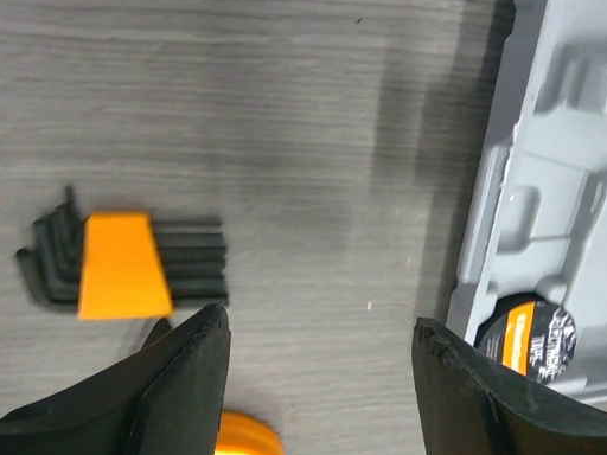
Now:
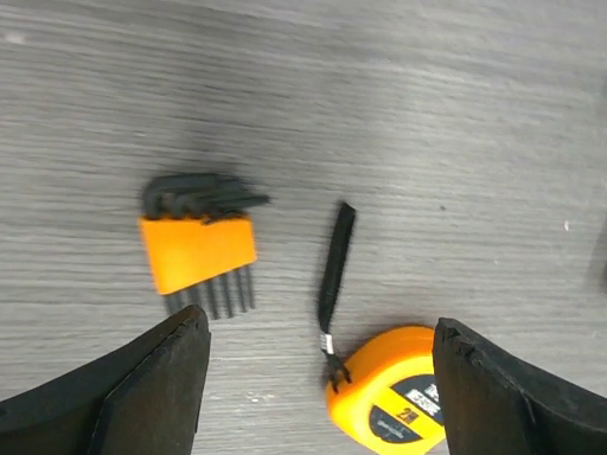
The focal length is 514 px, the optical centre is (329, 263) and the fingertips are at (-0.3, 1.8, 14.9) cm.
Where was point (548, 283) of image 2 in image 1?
[364, 361]
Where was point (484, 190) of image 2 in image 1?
[254, 279]
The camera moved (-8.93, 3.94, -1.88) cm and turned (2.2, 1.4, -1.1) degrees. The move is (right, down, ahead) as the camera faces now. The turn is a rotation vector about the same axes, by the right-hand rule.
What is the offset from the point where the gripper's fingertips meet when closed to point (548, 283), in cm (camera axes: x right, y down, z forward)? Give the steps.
Same point in image 1: (364, 361)
Lens distortion: small
Without the rotation = (364, 361) rotated by (-2.2, -1.4, 1.1) degrees = (350, 382)
Parallax in x = 350 − 548 = -198 px
Pixels from centre = 350 − 329 = 21 px
Depth = (focal length × move right − pixels from centre × move ahead) / parallax = (514 × (-8.93) − 21 × (-1.88)) / (-198) = (-4590.02 − (-39.48)) / (-198) = -4550.54 / (-198) = 23.0 cm
Right of the camera = (x − centre x) × depth / focal length = (548 − 329) × 23.0 / 514 = 9.8 cm
Down from the camera = (y − centre y) × depth / focal length = (283 − 263) × 23.0 / 514 = 0.9 cm
From the fingertips = (right, down, depth) − fingertips = (9.8, 0.9, 23.0) − (-0.3, 1.8, 14.9) = (10.1, -0.9, 8.1) cm
Between the fingers? no
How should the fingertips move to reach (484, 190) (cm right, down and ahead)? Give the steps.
Same point in image 1: (254, 279)
Lens distortion: small
Without the rotation = (254, 279) rotated by (-2.2, -1.4, 1.1) degrees = (240, 297)
Parallax in x = 240 − 484 = -244 px
Pixels from centre = 240 − 329 = -89 px
Depth = (focal length × move right − pixels from centre × move ahead) / parallax = (514 × (-8.93) − (-89) × (-1.88)) / (-244) = (-4590.02 − 167.32) / (-244) = -4757.34 / (-244) = 19.5 cm
Right of the camera = (x − centre x) × depth / focal length = (484 − 329) × 19.5 / 514 = 5.9 cm
Down from the camera = (y − centre y) × depth / focal length = (190 − 263) × 19.5 / 514 = -2.8 cm
From the fingertips = (right, down, depth) − fingertips = (5.9, -2.8, 19.5) − (-0.3, 1.8, 14.9) = (6.2, -4.6, 4.6) cm
Between the fingers? no
